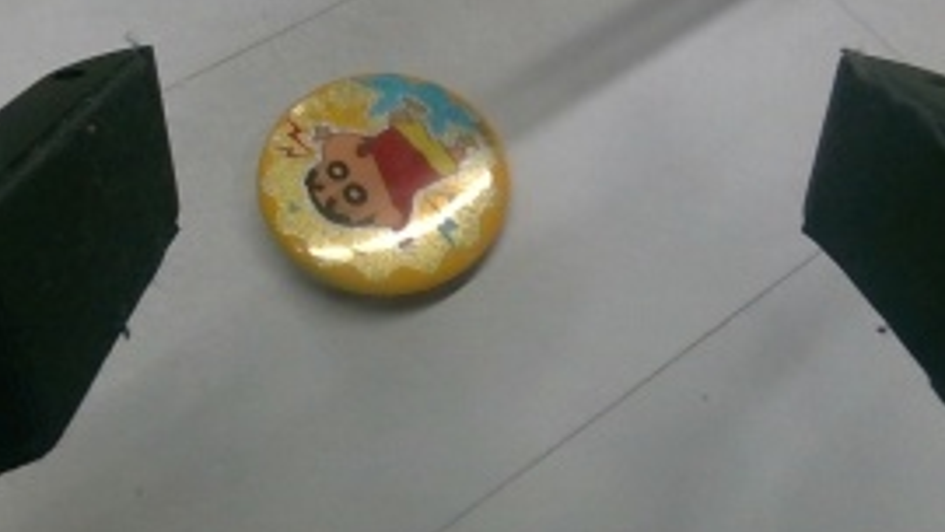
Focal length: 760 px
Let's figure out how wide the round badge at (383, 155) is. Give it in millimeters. roughly 43 mm
